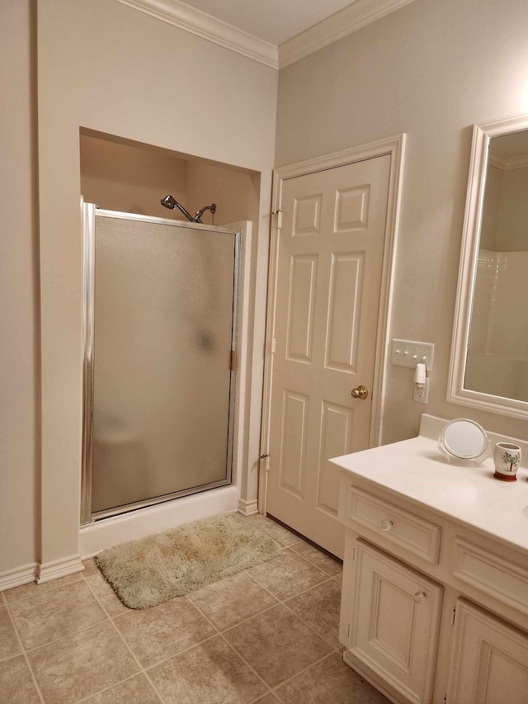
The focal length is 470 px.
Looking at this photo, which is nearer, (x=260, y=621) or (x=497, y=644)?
(x=497, y=644)

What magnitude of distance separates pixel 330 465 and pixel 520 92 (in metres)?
1.75

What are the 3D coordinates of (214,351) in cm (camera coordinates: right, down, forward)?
(-28, 0, 270)

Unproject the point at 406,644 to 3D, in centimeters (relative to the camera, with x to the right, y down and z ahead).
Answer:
(43, 89, 144)

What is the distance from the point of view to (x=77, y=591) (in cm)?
207

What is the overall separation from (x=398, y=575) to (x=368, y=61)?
2086 millimetres

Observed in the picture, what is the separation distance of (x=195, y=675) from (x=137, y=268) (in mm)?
1717

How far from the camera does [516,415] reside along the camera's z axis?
1641 mm

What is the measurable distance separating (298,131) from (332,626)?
7.63 ft

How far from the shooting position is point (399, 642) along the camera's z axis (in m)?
1.47

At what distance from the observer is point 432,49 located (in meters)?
1.86

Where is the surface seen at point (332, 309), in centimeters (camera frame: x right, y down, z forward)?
(33, -21, 232)

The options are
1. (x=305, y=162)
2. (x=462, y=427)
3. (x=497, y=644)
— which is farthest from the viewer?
(x=305, y=162)

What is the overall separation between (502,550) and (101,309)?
1.86m

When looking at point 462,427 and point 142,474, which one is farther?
point 142,474

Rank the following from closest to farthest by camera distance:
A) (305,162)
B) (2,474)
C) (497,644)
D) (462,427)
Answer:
(497,644), (462,427), (2,474), (305,162)

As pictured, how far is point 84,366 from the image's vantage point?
223 cm

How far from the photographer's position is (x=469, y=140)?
1751 millimetres

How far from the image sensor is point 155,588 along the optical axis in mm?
2080

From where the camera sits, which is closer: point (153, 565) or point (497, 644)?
point (497, 644)

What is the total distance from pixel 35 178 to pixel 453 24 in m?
1.74

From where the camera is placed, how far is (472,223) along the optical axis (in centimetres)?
175

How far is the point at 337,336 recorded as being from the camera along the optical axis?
2.30m
